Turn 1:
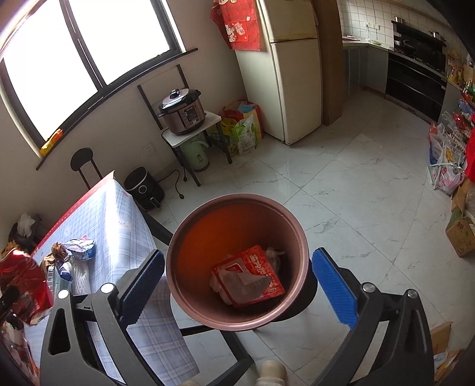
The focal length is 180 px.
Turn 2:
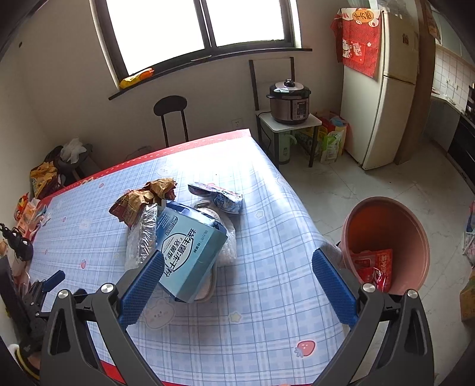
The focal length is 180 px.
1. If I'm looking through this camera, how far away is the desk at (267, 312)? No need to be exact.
around 23cm
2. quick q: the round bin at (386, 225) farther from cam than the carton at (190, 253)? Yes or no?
yes
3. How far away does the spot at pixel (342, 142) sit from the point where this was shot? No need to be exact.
around 136cm
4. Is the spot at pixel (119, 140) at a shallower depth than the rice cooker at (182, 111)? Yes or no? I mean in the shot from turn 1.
no
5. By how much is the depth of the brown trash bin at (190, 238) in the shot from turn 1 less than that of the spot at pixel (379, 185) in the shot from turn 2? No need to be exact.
83cm
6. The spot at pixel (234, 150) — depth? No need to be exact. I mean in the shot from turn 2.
around 51cm
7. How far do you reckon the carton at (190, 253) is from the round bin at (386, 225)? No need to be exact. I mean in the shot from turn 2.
around 48cm
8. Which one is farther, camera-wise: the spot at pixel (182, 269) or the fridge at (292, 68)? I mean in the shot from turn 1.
the fridge at (292, 68)
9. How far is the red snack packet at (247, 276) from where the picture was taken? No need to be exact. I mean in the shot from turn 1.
around 39cm
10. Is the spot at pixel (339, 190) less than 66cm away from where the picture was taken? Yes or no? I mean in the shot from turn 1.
no
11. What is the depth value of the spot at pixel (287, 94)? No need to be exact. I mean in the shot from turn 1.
around 110cm
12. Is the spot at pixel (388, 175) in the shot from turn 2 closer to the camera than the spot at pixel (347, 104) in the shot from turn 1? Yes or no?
yes
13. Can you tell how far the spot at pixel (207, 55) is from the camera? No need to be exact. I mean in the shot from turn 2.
around 105cm
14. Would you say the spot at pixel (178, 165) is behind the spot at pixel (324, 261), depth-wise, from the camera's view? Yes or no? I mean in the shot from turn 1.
yes
